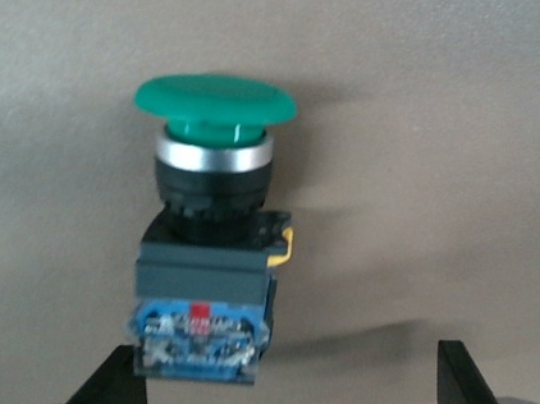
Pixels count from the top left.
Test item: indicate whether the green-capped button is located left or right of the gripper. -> left
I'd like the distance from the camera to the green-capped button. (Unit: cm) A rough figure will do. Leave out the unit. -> 11
